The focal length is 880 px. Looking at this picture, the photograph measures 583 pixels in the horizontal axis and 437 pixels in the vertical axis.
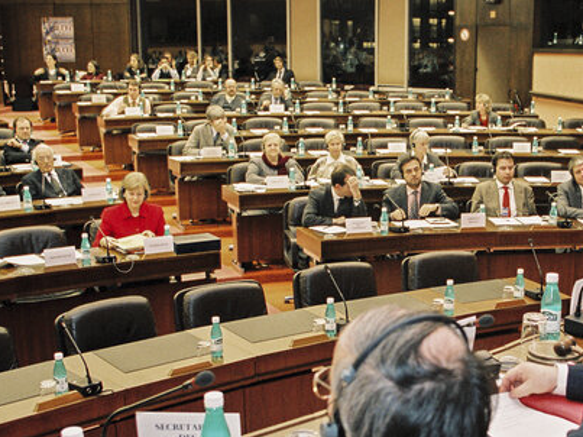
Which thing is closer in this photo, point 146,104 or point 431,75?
point 146,104

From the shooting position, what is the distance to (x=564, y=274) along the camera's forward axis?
6533 millimetres

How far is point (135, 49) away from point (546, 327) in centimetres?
1989

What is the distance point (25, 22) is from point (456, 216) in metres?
17.5

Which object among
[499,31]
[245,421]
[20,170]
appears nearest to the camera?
[245,421]

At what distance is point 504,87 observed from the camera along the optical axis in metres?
15.3

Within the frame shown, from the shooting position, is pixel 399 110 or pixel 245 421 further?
pixel 399 110

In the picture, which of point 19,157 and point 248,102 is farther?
point 248,102

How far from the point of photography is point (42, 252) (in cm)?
572

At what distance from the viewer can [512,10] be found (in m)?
15.0

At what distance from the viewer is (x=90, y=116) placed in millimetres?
14034

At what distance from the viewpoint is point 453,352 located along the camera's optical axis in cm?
131

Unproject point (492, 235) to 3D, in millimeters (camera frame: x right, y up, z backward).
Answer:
(1454, -118, -6241)

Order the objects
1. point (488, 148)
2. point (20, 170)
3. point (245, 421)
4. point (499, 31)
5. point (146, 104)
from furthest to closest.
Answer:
point (499, 31), point (146, 104), point (488, 148), point (20, 170), point (245, 421)

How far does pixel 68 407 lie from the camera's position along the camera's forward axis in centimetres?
318

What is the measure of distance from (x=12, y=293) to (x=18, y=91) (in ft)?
57.0

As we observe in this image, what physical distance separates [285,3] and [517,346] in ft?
56.1

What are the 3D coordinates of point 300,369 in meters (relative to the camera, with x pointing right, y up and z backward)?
(0.04, -0.66, -3.79)

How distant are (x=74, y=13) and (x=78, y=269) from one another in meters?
17.7

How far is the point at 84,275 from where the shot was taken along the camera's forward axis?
18.0ft

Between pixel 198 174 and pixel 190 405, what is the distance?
5.73 m

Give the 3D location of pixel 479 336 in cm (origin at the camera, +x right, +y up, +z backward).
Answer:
(93, -58, -426)

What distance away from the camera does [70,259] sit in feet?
18.0
